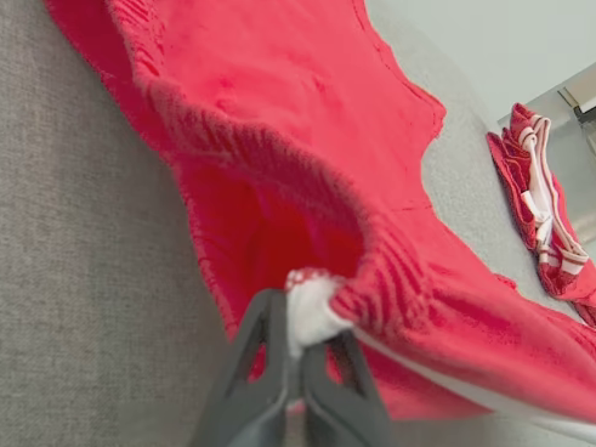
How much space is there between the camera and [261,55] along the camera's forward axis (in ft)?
0.850

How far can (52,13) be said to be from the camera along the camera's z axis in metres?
0.198

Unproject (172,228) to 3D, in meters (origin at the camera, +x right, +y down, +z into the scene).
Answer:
(-0.043, 0.002, 0.203)

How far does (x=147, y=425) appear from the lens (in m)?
0.170

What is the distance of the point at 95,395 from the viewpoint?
16.1 centimetres

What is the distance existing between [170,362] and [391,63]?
30.3 centimetres

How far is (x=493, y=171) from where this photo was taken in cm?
55.4

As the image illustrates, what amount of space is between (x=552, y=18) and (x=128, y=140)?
102.6 centimetres

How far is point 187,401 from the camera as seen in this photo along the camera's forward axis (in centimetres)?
18.4

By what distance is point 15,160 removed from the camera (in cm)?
16.7

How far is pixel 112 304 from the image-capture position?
174 millimetres

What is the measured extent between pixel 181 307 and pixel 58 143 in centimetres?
6.4

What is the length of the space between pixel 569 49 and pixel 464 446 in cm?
99.8

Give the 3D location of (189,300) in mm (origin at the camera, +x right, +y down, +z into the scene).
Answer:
(-36, 26, 198)

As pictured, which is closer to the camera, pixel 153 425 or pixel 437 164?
pixel 153 425

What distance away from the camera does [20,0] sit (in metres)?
0.192

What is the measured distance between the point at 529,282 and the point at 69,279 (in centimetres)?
41.9

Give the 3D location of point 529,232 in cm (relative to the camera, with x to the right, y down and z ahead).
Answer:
(20.4, 0.8, 52.8)
